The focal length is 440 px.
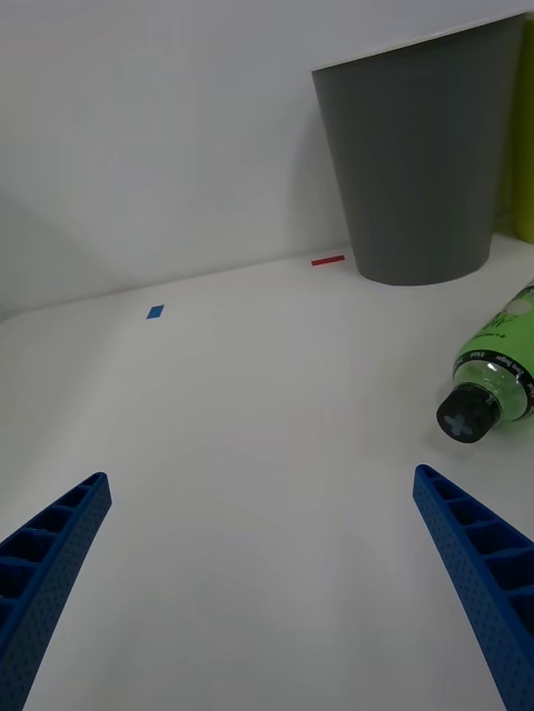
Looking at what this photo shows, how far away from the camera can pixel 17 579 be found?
0.099m

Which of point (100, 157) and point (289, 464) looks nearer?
point (289, 464)

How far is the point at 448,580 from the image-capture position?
0.214 metres

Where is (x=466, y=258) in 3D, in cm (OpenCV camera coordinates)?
(21.9, -10.9, 47.4)

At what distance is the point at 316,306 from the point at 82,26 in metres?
0.420

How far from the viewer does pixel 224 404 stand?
1.242ft

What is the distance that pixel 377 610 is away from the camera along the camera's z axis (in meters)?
0.210

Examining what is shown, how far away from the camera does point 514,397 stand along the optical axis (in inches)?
10.42

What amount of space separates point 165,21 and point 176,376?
0.410 m

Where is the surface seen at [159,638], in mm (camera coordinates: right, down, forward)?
(-54, 143, 221)

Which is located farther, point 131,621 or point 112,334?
point 112,334

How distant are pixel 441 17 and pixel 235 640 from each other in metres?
0.640

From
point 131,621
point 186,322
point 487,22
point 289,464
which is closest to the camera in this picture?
point 131,621

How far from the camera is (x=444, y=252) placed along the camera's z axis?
0.465m

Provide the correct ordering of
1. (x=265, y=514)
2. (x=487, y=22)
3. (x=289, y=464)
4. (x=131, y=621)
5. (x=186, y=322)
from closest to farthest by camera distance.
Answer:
(x=131, y=621) < (x=265, y=514) < (x=289, y=464) < (x=487, y=22) < (x=186, y=322)

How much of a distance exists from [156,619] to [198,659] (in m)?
0.034

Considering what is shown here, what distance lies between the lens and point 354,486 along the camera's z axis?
0.276m

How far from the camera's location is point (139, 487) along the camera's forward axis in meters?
0.316

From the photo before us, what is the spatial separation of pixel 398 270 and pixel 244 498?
324 millimetres

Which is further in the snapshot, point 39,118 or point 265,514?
point 39,118

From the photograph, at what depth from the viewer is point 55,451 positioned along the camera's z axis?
0.372 meters

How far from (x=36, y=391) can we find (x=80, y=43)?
1.341ft

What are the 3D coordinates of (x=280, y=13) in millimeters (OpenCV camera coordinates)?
(17, -393, 493)
